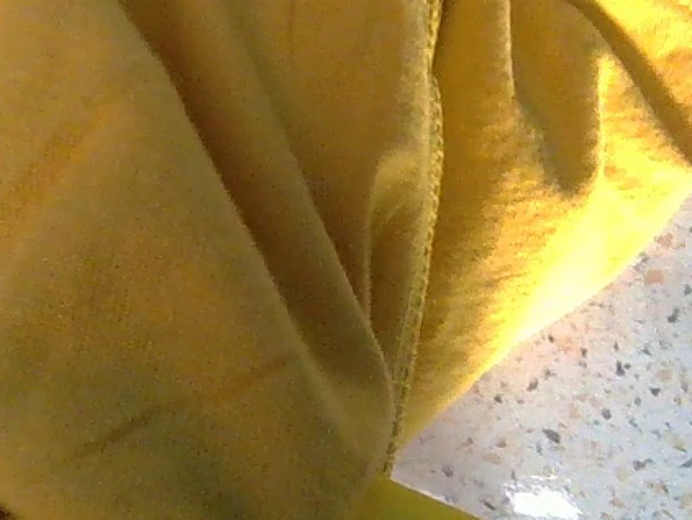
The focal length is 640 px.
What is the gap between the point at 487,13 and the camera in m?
0.132

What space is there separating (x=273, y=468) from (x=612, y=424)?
117mm

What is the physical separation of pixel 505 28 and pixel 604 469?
10.6 centimetres

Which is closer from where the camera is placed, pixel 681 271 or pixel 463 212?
pixel 463 212

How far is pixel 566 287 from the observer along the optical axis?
5.72 inches

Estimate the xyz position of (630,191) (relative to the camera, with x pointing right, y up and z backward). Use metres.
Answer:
(0.060, 0.015, -0.142)

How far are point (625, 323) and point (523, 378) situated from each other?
2.7cm

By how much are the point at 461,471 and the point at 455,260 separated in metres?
0.062

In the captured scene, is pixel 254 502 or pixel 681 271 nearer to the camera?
pixel 254 502

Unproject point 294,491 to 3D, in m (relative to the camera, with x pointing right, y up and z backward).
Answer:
(-0.006, -0.025, -0.069)

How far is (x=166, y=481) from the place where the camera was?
6.6 centimetres

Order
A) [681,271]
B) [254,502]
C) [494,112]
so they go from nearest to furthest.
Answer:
[254,502] < [494,112] < [681,271]

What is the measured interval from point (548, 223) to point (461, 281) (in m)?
0.021

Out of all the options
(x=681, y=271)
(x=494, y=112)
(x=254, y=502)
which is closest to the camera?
(x=254, y=502)

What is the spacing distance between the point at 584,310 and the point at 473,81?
0.063 m

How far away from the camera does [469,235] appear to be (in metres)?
0.133

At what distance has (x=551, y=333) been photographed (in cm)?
15.9

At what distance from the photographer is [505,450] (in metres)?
0.163

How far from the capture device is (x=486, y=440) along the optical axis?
163 mm

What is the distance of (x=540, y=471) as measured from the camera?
163 mm

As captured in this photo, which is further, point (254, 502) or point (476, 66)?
point (476, 66)

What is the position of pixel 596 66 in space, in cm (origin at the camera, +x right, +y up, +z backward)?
(5.0, 3.9, -13.4)

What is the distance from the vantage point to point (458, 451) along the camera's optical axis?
0.164 meters
